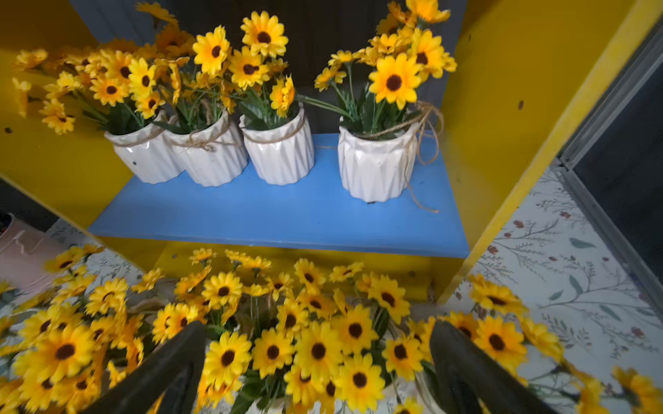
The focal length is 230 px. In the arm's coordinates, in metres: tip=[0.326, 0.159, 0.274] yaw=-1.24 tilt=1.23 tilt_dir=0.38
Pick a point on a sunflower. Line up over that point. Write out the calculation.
Sunflower: pixel (360, 381)
Going straight down, the gripper lands at: (342, 389)
Offset right in the image ≈ 0.014 m
Offset up in the image ≈ 0.005 m
Image right, in the arm's axes = (cos(yaw), sin(yaw)) = (cos(-1.24), sin(-1.24)) = (0.325, -0.946)
Image up, in the arm's axes = (-sin(yaw), cos(yaw)) = (0.946, 0.325)
Move = offset right * image right + offset up * image up = 0.014 * (0.325, -0.946) + 0.005 * (0.946, 0.325) = (0.009, -0.012) m
New position = tip + move = (0.326, 0.159) + (0.009, -0.012) = (0.335, 0.147) m
Distance to move = sqrt(0.009^2 + (-0.012)^2) = 0.015 m
Lined up before moving (within 0.02 m)? 0.015 < 0.02, so yes
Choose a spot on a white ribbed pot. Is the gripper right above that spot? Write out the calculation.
White ribbed pot: pixel (284, 158)
Going straight down, the gripper lands at: (342, 389)
Offset right in the image ≈ -0.060 m
Offset up in the image ≈ 0.214 m
Image right, in the arm's axes = (cos(yaw), sin(yaw)) = (cos(-1.24), sin(-1.24)) = (0.325, -0.946)
Image up, in the arm's axes = (-sin(yaw), cos(yaw)) = (0.946, 0.325)
Move = offset right * image right + offset up * image up = -0.060 * (0.325, -0.946) + 0.214 * (0.946, 0.325) = (0.183, 0.126) m
New position = tip + move = (0.326, 0.159) + (0.183, 0.126) = (0.509, 0.285) m
Distance to move = sqrt(0.183^2 + 0.126^2) = 0.222 m
Lined up (within 0.02 m)? 0.222 >= 0.02, so no
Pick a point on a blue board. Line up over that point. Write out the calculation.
Blue board: pixel (305, 214)
Going straight down, the gripper lands at: (342, 389)
Offset right in the image ≈ -0.039 m
Offset up in the image ≈ 0.164 m
Image right, in the arm's axes = (cos(yaw), sin(yaw)) = (cos(-1.24), sin(-1.24)) = (0.325, -0.946)
Image up, in the arm's axes = (-sin(yaw), cos(yaw)) = (0.946, 0.325)
Move = offset right * image right + offset up * image up = -0.039 * (0.325, -0.946) + 0.164 * (0.946, 0.325) = (0.142, 0.090) m
New position = tip + move = (0.326, 0.159) + (0.142, 0.090) = (0.468, 0.249) m
Distance to move = sqrt(0.142^2 + 0.090^2) = 0.168 m
Lined up before moving (within 0.02 m)? 0.168 >= 0.02, so no
